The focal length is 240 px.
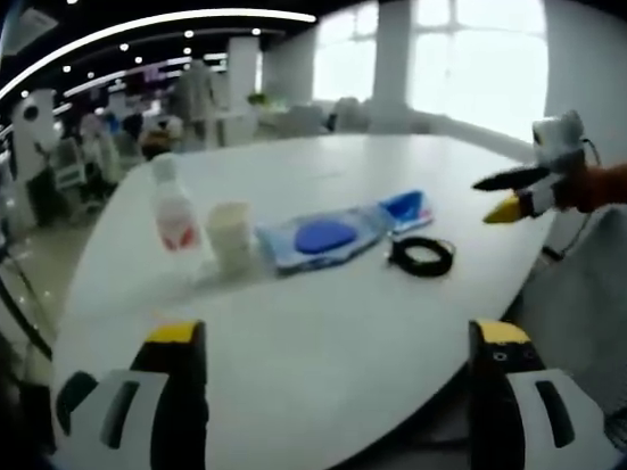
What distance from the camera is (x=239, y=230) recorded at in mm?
305

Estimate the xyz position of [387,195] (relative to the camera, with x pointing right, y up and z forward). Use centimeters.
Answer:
(18.7, 10.1, 59.1)

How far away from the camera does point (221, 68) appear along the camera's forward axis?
14.821 ft

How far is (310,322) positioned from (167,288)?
0.683 ft

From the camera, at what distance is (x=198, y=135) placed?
236.0 cm

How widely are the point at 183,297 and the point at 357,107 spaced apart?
2631 mm

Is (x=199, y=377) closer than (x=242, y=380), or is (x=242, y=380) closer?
(x=199, y=377)

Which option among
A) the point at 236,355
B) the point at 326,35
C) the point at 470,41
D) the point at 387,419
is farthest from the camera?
the point at 326,35

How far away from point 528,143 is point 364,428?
2.570 metres

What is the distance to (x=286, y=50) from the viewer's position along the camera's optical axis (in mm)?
4641

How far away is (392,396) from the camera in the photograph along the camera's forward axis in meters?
0.184

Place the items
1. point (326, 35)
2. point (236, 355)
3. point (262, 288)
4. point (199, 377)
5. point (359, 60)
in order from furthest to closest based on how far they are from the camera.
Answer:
point (326, 35)
point (359, 60)
point (262, 288)
point (236, 355)
point (199, 377)

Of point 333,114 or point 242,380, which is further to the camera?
point 333,114

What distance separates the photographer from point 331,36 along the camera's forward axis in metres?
3.317

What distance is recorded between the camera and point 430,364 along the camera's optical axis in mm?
209

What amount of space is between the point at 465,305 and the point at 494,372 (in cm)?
26.1

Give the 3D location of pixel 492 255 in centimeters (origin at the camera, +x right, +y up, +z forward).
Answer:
(33.7, -4.3, 36.8)

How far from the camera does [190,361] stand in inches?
2.97

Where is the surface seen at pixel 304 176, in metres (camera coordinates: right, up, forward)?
(-0.027, 0.165, 0.677)

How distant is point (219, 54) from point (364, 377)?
671.5 centimetres

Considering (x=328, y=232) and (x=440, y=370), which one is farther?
(x=328, y=232)

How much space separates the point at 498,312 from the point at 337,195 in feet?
1.421

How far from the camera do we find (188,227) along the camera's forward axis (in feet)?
0.891
